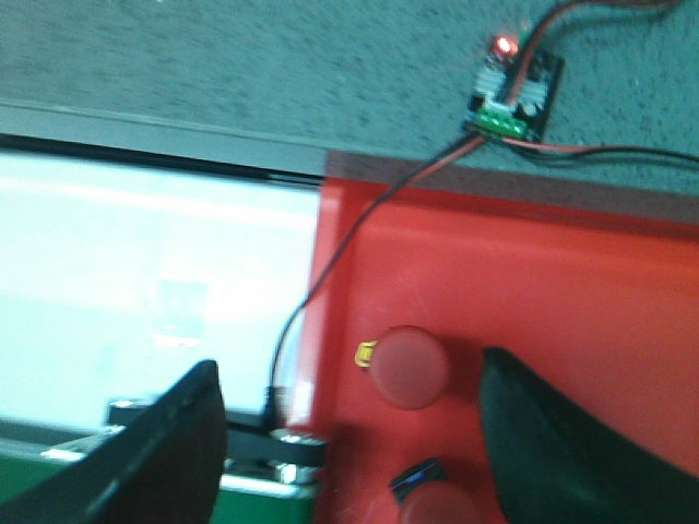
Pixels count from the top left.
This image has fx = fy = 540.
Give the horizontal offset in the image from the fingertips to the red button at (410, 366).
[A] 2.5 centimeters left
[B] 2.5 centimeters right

B

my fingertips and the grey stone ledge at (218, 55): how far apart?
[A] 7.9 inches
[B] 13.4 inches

A

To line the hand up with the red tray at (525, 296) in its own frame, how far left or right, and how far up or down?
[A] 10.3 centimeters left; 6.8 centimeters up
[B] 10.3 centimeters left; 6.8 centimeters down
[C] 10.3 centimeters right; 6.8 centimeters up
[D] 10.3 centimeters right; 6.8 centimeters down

D

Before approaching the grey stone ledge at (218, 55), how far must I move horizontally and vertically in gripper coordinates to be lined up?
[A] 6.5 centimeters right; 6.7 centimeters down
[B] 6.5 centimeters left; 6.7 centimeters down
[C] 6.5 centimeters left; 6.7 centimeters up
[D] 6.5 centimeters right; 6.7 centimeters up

C

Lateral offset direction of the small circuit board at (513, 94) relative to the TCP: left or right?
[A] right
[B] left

A

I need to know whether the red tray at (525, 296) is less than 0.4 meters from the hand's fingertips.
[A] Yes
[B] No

A

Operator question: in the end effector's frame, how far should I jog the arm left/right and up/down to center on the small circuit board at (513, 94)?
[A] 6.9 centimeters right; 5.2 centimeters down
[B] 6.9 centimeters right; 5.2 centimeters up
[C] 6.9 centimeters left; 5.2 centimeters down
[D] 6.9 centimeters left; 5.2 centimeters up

B

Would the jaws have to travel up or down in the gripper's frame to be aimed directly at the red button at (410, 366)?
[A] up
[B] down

B

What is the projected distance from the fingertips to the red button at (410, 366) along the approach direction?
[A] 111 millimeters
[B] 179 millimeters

A

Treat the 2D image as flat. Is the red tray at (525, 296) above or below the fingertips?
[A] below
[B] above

B

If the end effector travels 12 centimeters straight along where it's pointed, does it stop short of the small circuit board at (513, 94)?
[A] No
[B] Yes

B

